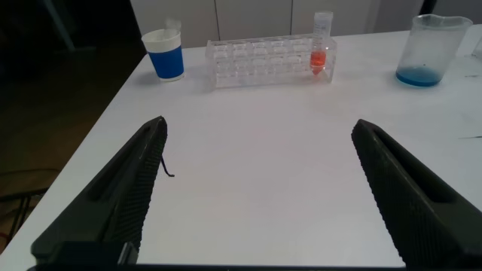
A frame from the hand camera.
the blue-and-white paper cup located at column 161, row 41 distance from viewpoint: 46.5 centimeters
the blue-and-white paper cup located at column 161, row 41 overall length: 10.8 centimeters
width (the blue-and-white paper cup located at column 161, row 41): 6.3 centimeters
